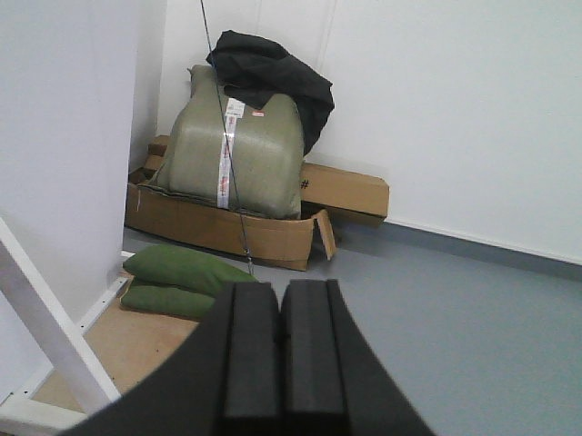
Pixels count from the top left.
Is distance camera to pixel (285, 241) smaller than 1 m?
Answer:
no
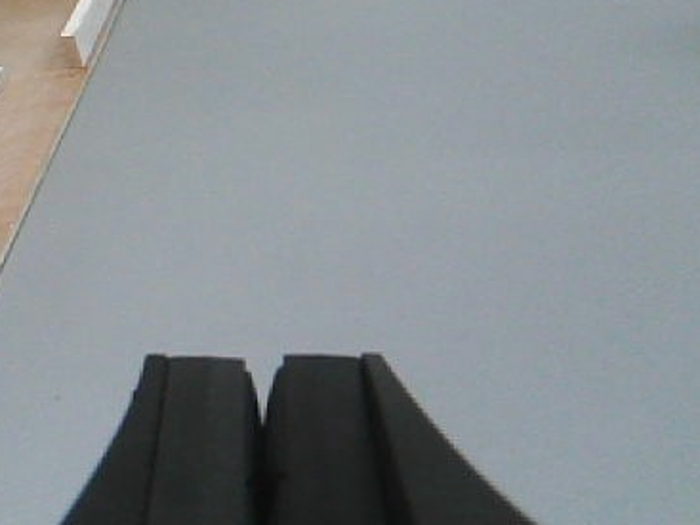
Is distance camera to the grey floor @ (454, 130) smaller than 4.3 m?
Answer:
yes
